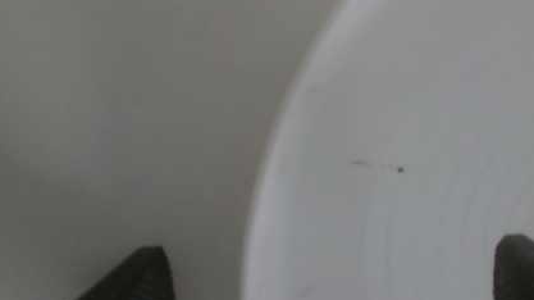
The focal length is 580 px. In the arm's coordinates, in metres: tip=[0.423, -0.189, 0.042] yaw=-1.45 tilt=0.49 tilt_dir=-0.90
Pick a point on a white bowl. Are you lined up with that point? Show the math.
White bowl: pixel (521, 100)
Where the gripper would land: (315, 262)
Gap right in the image ≈ 0.058 m
Gap up in the image ≈ 0.033 m
Image right, in the arm's axes = (cos(yaw), sin(yaw)) = (cos(-1.45), sin(-1.45)) = (0.121, -0.993)
Image up, in the arm's axes = (-sin(yaw), cos(yaw)) = (0.993, 0.121)
Move = gap right × image right + gap up × image up = 0.058 × (0.121, -0.993) + 0.033 × (0.993, 0.121) = (0.040, -0.054) m
New position = tip + move = (0.423, -0.189) + (0.040, -0.054) = (0.463, -0.243) m
Distance to move = √(0.040² + (-0.054)²) = 0.067 m
Lined up (within 0.02 m)? 0.067 ≥ 0.02, so no
